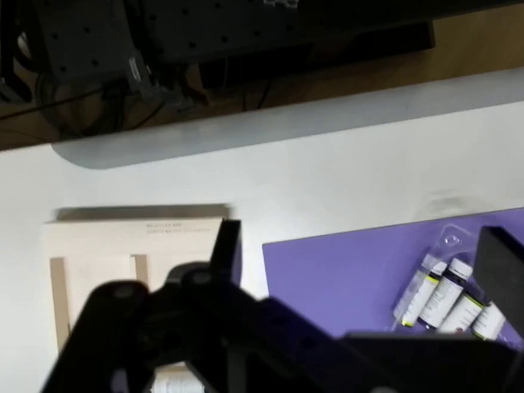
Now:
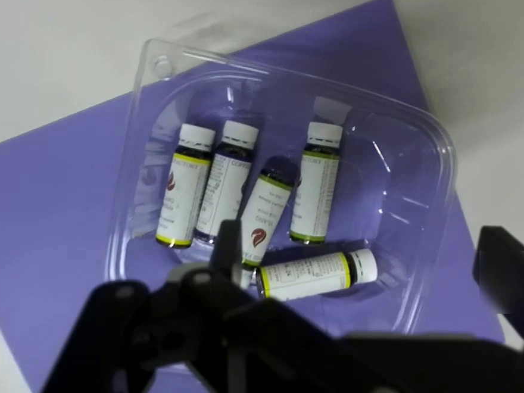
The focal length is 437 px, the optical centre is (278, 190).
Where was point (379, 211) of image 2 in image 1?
out of view
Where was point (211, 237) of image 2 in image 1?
[430, 326]
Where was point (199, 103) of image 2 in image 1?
[437, 242]
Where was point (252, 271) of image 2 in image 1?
hidden
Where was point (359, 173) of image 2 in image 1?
hidden
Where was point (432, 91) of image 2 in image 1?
out of view
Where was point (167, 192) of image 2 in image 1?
[409, 293]
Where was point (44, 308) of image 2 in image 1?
hidden
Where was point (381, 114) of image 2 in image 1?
out of view
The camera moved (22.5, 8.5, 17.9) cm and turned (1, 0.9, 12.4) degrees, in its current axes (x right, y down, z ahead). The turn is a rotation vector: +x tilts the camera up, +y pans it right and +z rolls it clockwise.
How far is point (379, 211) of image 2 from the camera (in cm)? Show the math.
Same point in image 1: out of view, so can't triangulate
Depth: about 30.4 cm
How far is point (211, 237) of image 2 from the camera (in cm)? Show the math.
Same point in image 1: (430, 326)
Lens distortion: small
With the camera's turn undone = (430, 326) rotated by (-1, -0.9, -12.4) degrees = (450, 298)
Disparity in x = 450 - 211 = 239 px
Pixels from centre = 450 - 278 = 172 px
Depth = (focal length * move right - pixels from centre * move ahead) / disparity = (437 * 22.5 - 172 * 17.9) / 239 = (9832.5 - 3078.8) / 239 = 6753.7 / 239 = 28.3 cm
